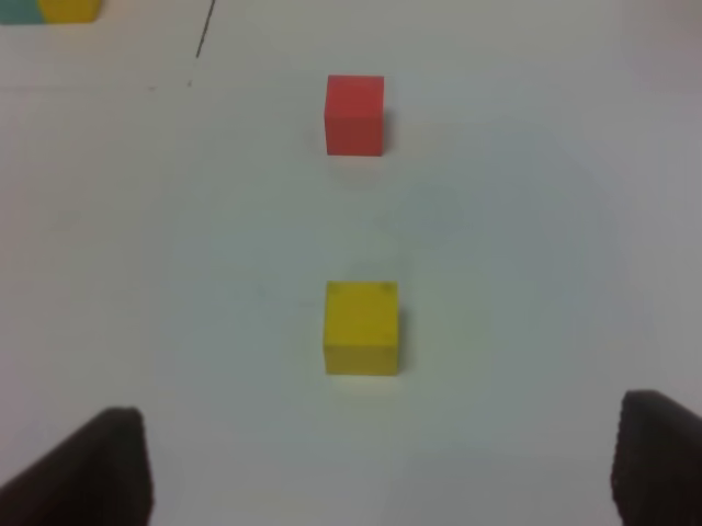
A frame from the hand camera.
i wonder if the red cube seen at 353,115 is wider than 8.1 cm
no
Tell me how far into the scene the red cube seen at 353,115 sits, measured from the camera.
44.7 cm
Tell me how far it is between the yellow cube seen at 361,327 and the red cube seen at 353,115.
16.2 cm
